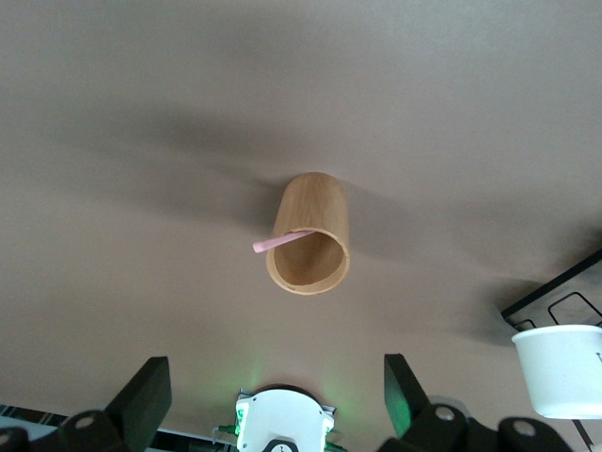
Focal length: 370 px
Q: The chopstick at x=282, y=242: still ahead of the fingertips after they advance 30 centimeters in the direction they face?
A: No
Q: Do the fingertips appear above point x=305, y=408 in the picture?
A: Yes
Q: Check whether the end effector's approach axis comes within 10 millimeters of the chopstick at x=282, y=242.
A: No
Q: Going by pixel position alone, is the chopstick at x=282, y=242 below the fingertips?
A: No
